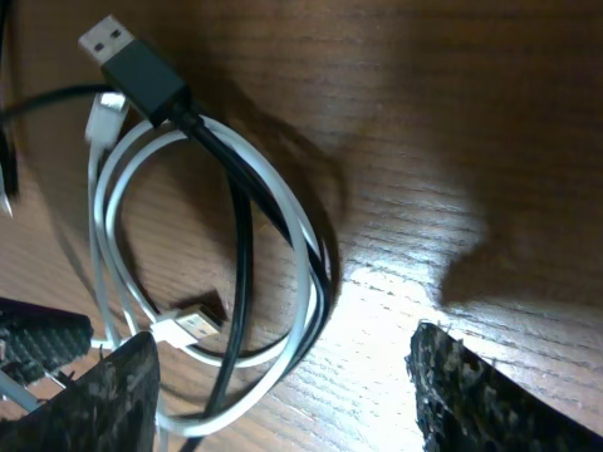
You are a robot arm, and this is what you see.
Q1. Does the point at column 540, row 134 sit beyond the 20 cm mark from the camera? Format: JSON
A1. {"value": false}

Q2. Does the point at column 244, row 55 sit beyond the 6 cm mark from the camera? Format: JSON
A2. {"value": true}

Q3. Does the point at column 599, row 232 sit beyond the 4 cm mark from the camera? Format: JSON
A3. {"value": true}

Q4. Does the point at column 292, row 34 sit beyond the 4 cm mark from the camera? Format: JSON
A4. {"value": true}

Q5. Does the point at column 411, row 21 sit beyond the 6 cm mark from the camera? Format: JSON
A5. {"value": true}

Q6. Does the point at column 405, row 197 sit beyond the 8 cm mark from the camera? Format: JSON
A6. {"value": true}

